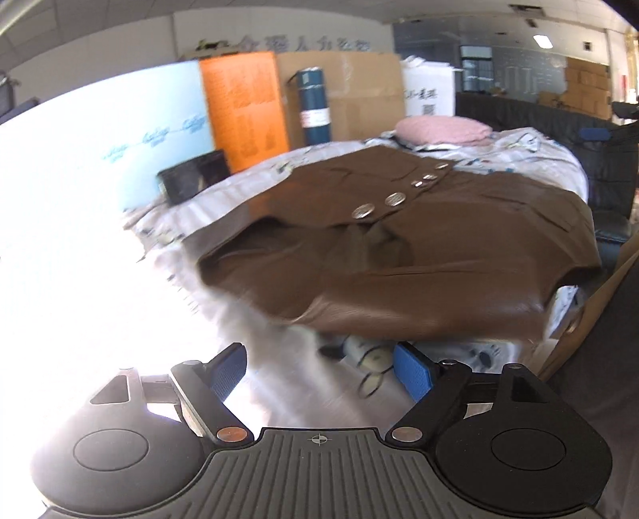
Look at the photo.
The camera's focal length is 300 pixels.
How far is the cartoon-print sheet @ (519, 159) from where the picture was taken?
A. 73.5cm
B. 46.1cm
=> B
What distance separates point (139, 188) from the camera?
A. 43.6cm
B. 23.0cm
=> A
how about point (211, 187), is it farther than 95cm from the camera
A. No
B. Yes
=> A
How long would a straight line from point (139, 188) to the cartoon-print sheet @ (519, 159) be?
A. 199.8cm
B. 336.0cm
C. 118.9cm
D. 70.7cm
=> D
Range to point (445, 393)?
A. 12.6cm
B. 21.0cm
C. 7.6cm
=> C
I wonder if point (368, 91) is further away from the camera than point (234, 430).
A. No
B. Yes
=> B
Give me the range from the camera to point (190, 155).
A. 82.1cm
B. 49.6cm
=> B
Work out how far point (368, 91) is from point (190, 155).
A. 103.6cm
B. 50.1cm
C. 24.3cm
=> B
